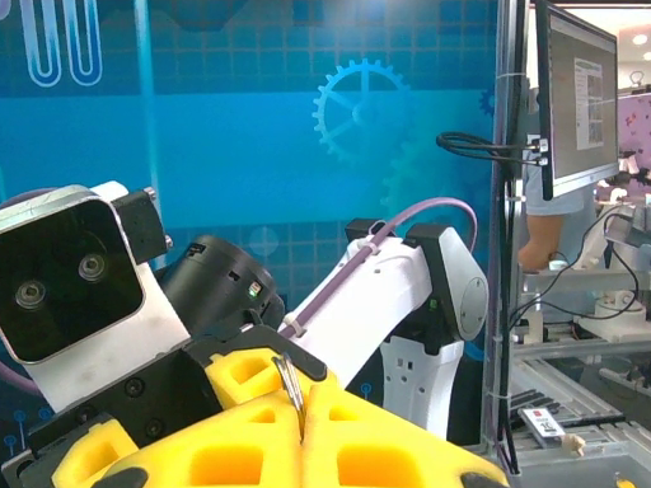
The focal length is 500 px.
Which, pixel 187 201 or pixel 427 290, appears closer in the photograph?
pixel 427 290

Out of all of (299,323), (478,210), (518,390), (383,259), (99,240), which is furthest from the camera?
(518,390)

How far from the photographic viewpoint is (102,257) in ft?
0.486

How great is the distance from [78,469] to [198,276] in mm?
139

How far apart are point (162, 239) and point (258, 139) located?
56.4cm

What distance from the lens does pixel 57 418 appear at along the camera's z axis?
0.460 feet

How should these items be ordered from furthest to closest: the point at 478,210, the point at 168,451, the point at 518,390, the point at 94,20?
the point at 518,390
the point at 478,210
the point at 94,20
the point at 168,451

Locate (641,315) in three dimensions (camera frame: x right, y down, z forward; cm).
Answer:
(79.2, 18.0, 128.8)

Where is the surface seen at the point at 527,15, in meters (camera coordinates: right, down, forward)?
(0.286, -0.324, 0.712)

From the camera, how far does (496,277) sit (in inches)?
30.88

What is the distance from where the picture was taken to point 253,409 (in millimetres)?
81

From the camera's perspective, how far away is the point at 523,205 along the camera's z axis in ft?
2.530

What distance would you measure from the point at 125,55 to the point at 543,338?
1.168 metres

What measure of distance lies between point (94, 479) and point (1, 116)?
0.684 meters

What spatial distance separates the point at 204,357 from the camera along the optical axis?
0.488 feet

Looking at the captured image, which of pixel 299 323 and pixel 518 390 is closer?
pixel 299 323

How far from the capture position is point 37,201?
14.0 centimetres

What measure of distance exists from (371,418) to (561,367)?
125.9 cm

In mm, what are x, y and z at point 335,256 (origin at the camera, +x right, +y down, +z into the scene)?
(14, 18, 762)

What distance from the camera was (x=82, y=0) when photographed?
2.053 ft

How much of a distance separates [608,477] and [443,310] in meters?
0.590

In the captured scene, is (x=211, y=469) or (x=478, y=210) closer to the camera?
(x=211, y=469)

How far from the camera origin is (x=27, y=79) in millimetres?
632
